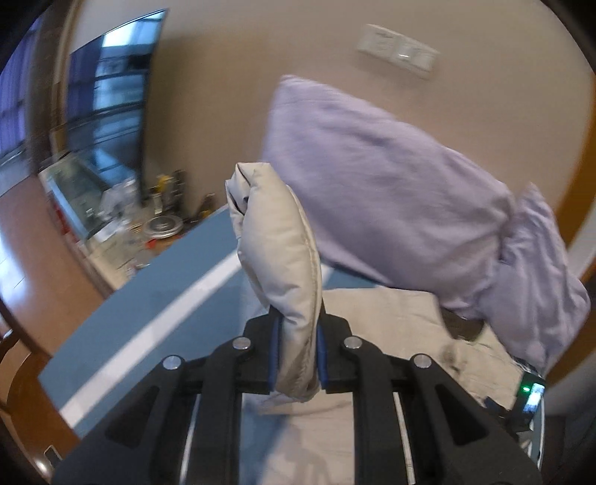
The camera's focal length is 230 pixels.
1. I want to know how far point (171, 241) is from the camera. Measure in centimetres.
71.4
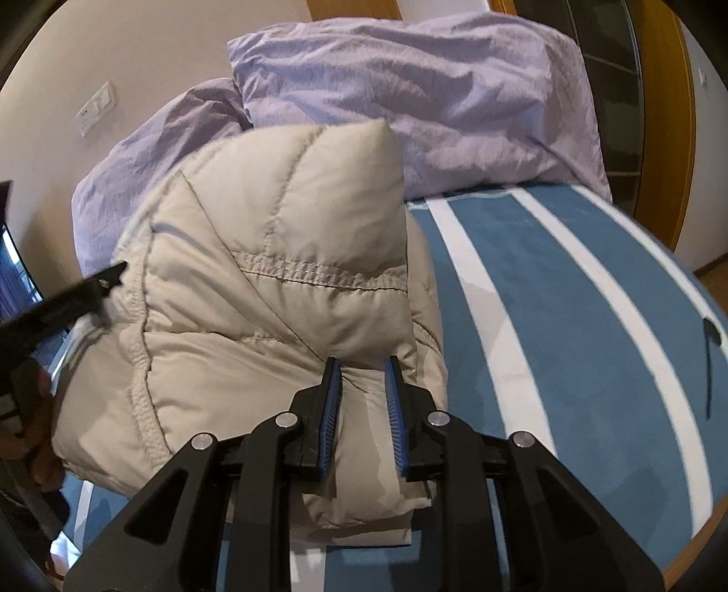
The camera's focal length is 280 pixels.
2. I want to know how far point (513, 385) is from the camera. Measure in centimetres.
15.5
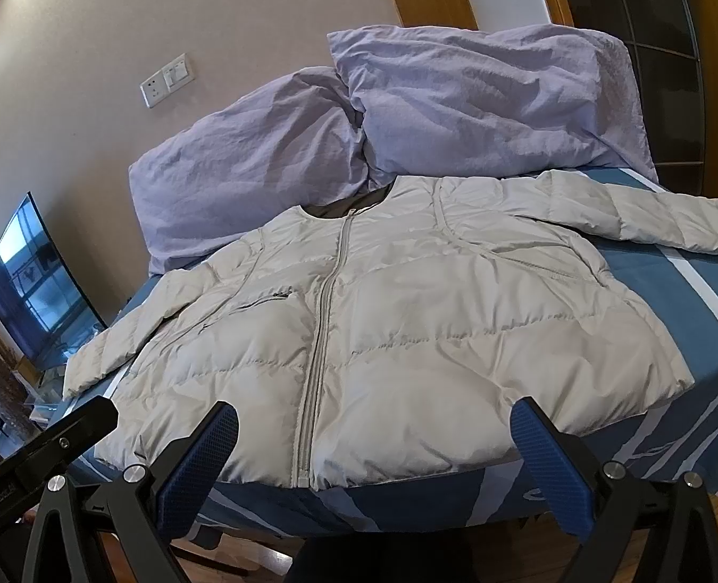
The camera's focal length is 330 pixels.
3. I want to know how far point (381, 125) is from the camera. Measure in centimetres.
56.4
